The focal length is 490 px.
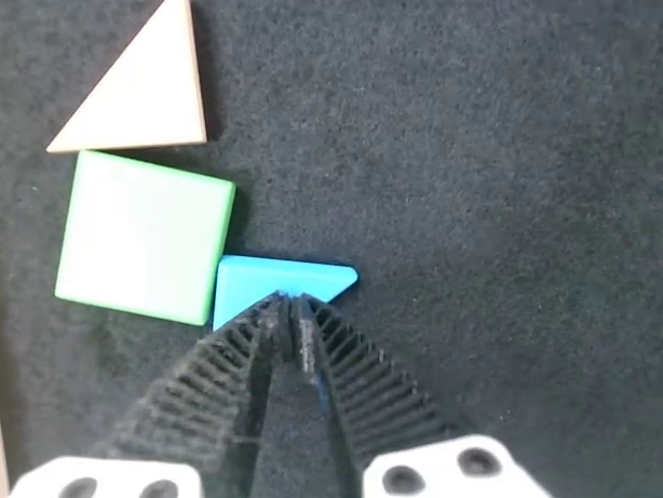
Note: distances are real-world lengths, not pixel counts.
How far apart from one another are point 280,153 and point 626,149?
0.309 feet

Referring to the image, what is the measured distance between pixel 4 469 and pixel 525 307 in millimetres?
150

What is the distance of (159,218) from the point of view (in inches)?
4.67

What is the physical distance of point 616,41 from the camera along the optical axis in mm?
128

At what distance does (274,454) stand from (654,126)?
138 mm

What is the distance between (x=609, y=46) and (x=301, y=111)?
84mm

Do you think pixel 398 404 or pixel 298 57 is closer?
pixel 398 404

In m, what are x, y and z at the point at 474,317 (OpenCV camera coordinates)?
(0.040, 0.019, 0.135)

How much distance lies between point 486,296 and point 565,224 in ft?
0.096

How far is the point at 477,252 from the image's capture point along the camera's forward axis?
0.437 feet

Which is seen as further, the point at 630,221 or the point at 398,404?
the point at 630,221

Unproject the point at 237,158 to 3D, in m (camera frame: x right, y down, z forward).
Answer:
(-0.025, -0.024, 0.127)

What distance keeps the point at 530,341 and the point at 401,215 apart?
5.2 cm

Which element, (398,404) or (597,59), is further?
(597,59)

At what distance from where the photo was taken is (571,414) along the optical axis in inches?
5.52

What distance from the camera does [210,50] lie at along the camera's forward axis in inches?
4.88

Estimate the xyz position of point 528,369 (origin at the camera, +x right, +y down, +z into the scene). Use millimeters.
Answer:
(56, 35, 138)

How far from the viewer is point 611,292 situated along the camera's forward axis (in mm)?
136

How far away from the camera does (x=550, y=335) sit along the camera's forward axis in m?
0.137

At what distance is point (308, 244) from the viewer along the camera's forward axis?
131 millimetres

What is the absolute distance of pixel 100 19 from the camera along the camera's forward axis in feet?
0.401
